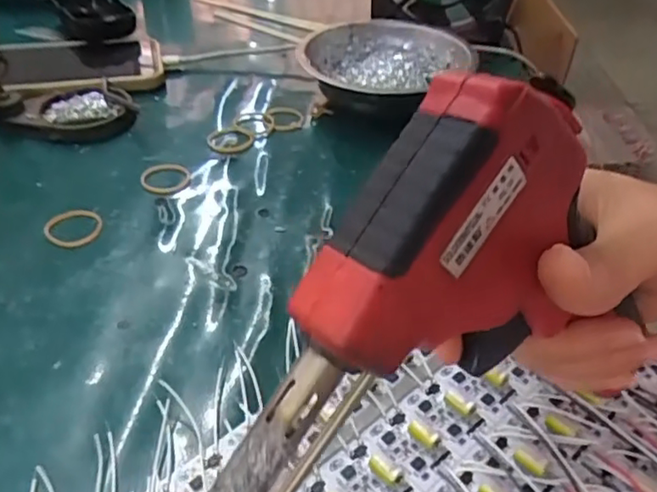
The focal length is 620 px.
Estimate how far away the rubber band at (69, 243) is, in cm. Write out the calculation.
Edges: (46, 238), (102, 219)
True size ≈ 3.4 cm
Size in pixels = sqrt((102 - 46)^2 + (238 - 219)^2) = 59 px
Distance = focal length * true size / size in pixels = 620 * 3.4 / 59 = 35.7 cm
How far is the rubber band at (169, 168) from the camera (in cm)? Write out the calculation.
Edges: (139, 179), (191, 179)
True size ≈ 3.2 cm
Size in pixels = 191 - 139 = 52 px
Distance = focal length * true size / size in pixels = 620 * 3.2 / 52 = 38.2 cm
